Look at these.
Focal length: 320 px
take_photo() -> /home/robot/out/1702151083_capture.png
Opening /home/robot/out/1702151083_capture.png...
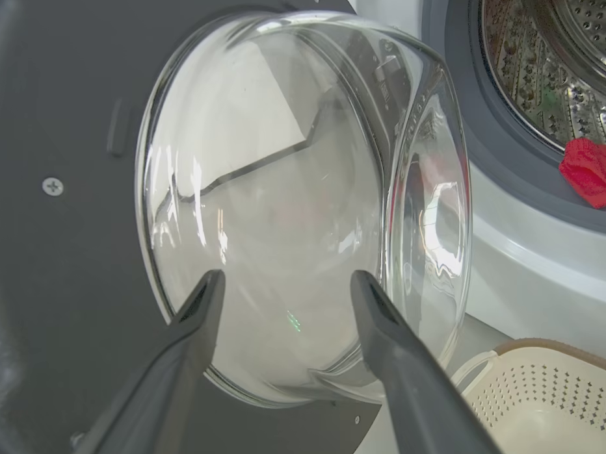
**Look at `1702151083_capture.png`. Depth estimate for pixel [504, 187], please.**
0.377 meters

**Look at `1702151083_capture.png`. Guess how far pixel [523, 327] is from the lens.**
0.499 meters

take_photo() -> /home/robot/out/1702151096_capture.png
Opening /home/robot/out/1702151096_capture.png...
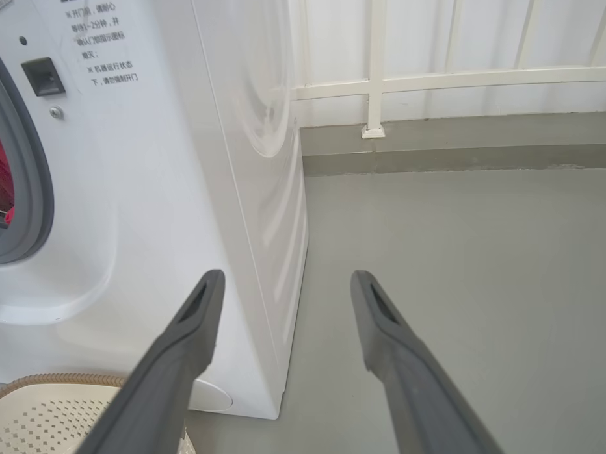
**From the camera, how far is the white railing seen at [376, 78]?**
0.895 meters

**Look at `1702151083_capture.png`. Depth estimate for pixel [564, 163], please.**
0.352 meters

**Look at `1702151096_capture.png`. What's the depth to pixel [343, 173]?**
0.951 meters

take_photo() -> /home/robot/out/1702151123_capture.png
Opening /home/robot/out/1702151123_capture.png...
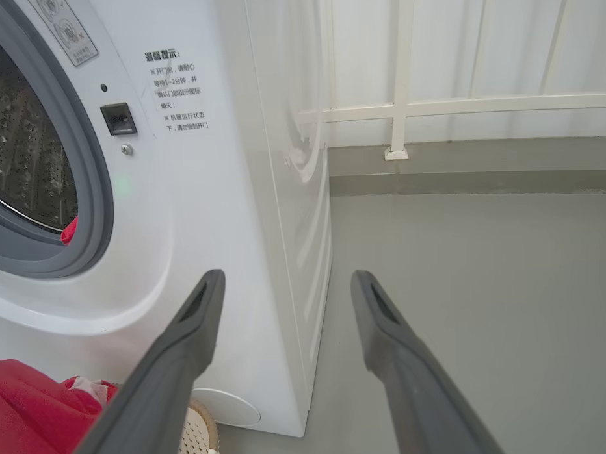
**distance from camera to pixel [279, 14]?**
0.244 meters

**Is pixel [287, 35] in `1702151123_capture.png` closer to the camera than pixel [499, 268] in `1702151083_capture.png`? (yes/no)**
Yes

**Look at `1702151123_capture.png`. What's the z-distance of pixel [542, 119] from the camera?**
0.999 meters

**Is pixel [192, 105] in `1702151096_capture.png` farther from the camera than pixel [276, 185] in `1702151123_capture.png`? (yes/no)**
No

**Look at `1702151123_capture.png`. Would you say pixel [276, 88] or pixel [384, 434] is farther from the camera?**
Pixel [384, 434]

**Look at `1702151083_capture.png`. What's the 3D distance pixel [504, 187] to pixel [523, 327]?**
0.253 meters

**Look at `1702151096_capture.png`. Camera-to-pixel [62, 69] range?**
0.172 meters

